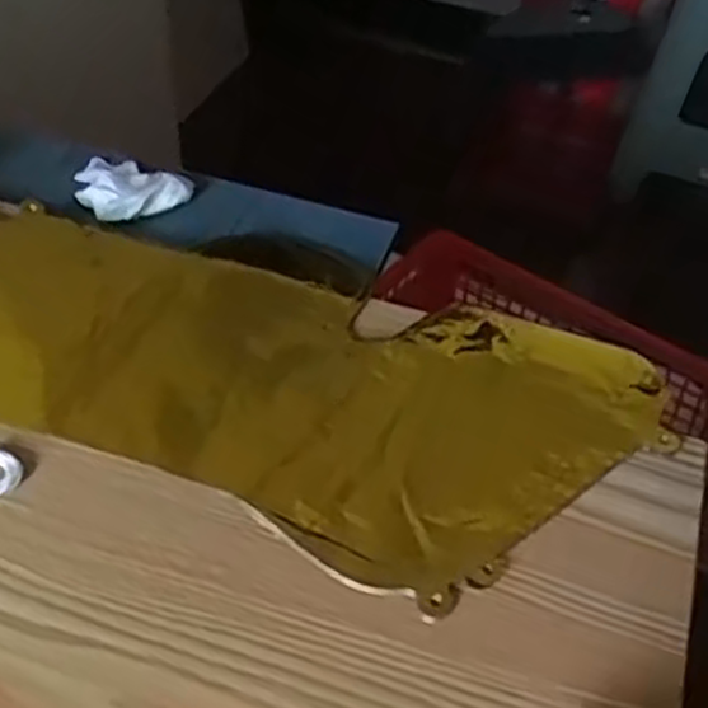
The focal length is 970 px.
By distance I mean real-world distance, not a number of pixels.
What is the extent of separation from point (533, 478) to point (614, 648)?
9.2 cm

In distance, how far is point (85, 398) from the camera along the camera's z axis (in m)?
0.53

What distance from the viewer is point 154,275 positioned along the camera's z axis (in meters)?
0.58

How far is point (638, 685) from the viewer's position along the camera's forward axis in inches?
17.01

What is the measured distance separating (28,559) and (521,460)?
0.25 m

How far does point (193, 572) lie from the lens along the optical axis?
1.517ft

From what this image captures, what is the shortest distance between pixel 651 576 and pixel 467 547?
0.09 meters

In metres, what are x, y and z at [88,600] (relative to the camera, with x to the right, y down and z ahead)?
(-0.122, 0.112, 0.452)

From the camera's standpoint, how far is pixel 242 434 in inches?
20.20

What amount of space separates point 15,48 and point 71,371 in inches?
48.60

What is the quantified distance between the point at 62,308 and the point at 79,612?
7.68 inches

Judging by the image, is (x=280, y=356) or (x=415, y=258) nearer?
(x=280, y=356)

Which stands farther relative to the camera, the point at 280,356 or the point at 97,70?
the point at 97,70

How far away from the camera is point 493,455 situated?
0.51 metres

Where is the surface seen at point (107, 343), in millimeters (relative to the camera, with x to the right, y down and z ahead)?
(-138, -6, 539)

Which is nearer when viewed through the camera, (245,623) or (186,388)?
(245,623)

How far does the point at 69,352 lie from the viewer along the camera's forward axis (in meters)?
0.54

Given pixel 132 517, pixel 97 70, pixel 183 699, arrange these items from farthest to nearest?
pixel 97 70
pixel 132 517
pixel 183 699

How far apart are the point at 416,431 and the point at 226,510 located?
0.351 feet

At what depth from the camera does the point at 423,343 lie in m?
0.56

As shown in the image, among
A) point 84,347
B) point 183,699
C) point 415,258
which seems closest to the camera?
point 183,699

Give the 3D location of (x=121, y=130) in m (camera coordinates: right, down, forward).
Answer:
(-0.414, -0.398, 1.690)

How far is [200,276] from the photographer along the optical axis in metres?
0.58
